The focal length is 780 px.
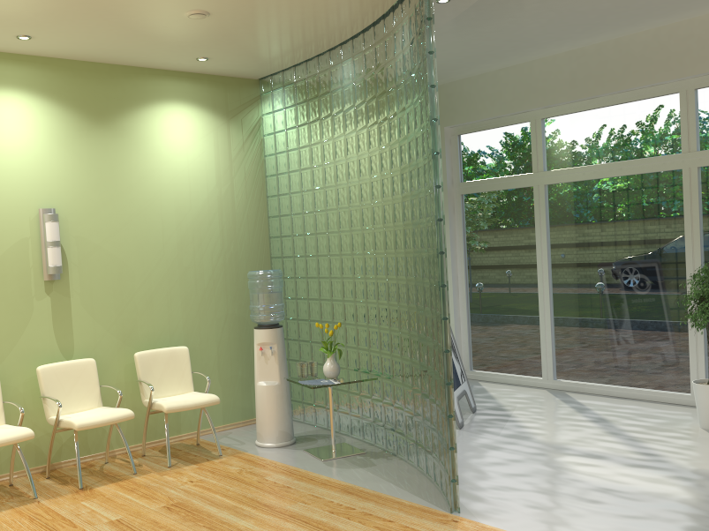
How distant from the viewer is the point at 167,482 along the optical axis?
576 centimetres

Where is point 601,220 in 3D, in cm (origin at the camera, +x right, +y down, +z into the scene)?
(248, -45, 795)

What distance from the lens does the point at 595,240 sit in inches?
316

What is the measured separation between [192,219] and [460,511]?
12.2 ft

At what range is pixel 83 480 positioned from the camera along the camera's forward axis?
19.4 feet

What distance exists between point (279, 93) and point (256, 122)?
0.40 m

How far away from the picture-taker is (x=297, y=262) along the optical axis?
737cm

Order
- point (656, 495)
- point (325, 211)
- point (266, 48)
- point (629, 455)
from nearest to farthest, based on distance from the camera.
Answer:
point (656, 495) < point (629, 455) < point (266, 48) < point (325, 211)

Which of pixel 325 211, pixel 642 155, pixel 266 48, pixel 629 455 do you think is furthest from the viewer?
pixel 642 155

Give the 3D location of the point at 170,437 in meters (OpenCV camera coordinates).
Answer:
(-1.65, 1.55, 6.97)

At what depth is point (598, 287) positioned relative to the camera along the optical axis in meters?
8.03

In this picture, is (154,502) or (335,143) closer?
(154,502)

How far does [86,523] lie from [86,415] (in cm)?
119

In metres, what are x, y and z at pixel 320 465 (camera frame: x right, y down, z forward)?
(-0.27, 1.54, 6.00)

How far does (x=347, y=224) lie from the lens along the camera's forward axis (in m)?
6.64

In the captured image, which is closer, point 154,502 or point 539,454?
point 154,502

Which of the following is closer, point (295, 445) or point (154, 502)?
point (154, 502)

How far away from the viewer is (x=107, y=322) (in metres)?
6.61

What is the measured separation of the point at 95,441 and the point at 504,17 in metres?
4.94

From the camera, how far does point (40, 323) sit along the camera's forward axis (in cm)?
623

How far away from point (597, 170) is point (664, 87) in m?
1.00

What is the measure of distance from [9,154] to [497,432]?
4.61 metres

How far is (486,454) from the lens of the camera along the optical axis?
6.06 metres
